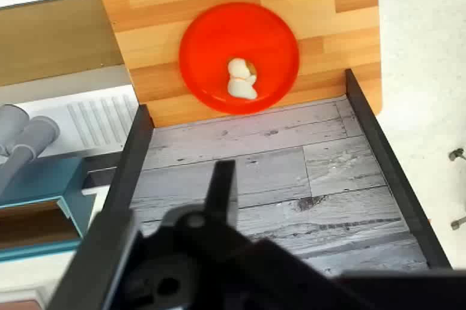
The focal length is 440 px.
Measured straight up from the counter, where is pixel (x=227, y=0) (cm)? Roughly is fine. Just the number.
0
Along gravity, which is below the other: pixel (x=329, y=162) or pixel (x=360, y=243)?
pixel (x=329, y=162)
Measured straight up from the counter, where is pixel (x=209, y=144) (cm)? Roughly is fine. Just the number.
8
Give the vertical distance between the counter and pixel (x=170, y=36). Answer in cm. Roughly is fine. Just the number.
0
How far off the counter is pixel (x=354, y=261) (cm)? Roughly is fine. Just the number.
33
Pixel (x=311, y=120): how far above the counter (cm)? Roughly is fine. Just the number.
6
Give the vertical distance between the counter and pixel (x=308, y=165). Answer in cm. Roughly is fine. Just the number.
17
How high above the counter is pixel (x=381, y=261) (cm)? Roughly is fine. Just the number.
34
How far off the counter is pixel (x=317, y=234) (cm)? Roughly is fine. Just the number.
29
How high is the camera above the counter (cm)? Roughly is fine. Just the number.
64
